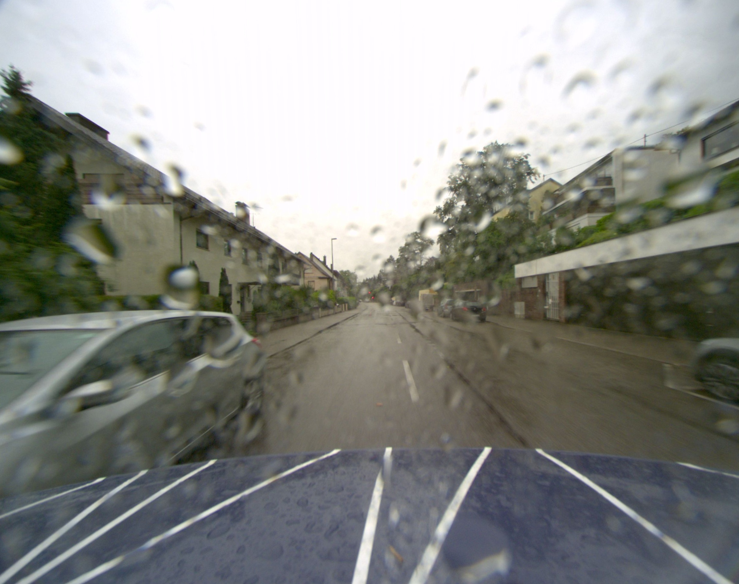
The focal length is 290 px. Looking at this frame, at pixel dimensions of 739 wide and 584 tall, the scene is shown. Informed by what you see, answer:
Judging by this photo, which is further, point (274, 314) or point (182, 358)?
point (274, 314)

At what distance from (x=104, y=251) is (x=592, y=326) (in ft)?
73.9

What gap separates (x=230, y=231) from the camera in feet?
66.8

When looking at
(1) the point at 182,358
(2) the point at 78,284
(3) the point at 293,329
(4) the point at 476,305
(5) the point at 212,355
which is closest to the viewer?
(1) the point at 182,358

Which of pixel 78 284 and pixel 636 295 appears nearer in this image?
pixel 78 284

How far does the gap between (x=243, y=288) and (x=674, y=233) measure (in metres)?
23.3

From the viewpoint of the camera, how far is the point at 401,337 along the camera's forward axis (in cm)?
1216

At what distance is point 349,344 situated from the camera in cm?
1122

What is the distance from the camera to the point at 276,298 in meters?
19.2

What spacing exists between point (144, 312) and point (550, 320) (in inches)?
691

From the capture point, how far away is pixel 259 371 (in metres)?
4.21

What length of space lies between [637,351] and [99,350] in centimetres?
1152

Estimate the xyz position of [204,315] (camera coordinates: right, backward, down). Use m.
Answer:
(-5.50, -10.31, 0.82)

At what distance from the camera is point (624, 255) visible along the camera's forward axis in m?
10.5

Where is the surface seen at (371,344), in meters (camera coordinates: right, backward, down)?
(0.11, -10.95, 1.97)

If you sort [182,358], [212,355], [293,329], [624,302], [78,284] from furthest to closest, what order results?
[293,329]
[624,302]
[78,284]
[212,355]
[182,358]

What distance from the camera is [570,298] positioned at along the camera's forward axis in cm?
1374

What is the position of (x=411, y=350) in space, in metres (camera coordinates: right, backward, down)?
(1.34, -9.02, 1.82)

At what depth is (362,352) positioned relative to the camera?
364 inches

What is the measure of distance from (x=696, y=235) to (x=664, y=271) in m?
1.47

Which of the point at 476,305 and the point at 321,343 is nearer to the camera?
the point at 321,343

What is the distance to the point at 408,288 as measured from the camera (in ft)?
255

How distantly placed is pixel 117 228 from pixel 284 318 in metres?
9.34
